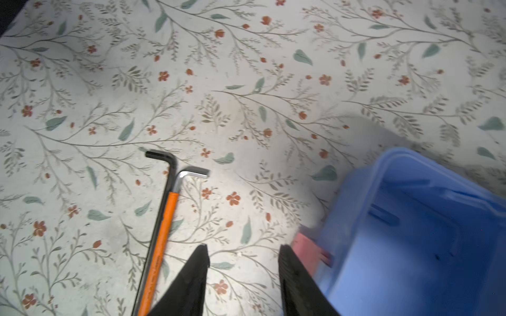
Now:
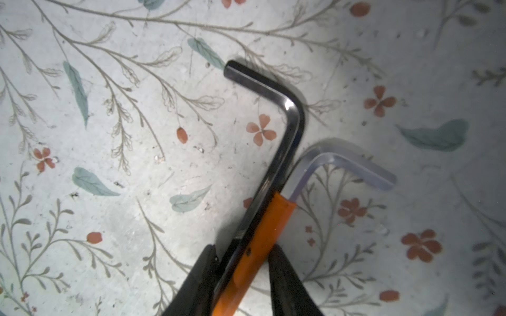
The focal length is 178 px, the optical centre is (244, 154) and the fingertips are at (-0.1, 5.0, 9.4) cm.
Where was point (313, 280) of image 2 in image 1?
[199, 228]
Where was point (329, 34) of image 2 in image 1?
[185, 136]
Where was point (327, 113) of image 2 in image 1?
[190, 160]
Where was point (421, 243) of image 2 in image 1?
[233, 198]
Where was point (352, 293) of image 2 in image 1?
[215, 228]
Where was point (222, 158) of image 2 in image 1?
[155, 187]
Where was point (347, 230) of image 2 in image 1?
[207, 201]
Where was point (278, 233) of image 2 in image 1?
[174, 208]
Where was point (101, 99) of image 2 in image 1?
[103, 177]
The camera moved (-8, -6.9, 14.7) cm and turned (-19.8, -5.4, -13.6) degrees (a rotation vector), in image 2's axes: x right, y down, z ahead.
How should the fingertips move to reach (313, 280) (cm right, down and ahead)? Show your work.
Match in image 1: (199, 228)
Lens distortion: small
Corrected for the turn = (199, 228) rotated by (19.8, 5.4, 13.6) degrees = (211, 153)
Disparity in y = 153 - 280 = -127 px
Pixels from centre = 153 - 154 = -1 px
Depth = (focal length · move down - pixels from centre · move ahead) / disparity = (178 · (-6.9) - (-1) · 14.7) / (-127) = (-1228.2 - (-14.7)) / (-127) = -1213.5 / (-127) = 9.6 cm
Right of the camera ≈ 3.8 cm
Down from the camera ≈ 6.5 cm
From the fingertips = (right, down, depth) - fingertips = (3.8, 6.5, 9.6) - (-0.1, 5.0, 9.4) = (3.9, 1.5, 0.2) cm
Is that point where the fingertips would close? maybe
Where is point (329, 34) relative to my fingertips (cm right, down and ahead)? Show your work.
Match in image 1: (185, 136)
Lens distortion: small
Corrected for the turn = (185, 136) rotated by (19.8, 5.4, 13.6) degrees = (212, 58)
Disparity in x = 212 - 329 = -117 px
Pixels from centre = 212 - 244 = -32 px
Depth = (focal length · move right - pixels from centre · move ahead) / disparity = (178 · (-8) - (-32) · 14.7) / (-117) = (-1424 - (-470.4)) / (-117) = -953.6 / (-117) = 8.2 cm
Right of the camera ≈ 3.9 cm
Down from the camera ≈ -5.3 cm
From the fingertips = (right, down, depth) - fingertips = (3.9, -5.3, 8.2) - (-0.1, 5.0, 9.4) = (4.0, -10.3, -1.2) cm
Is that point where the fingertips would close? no
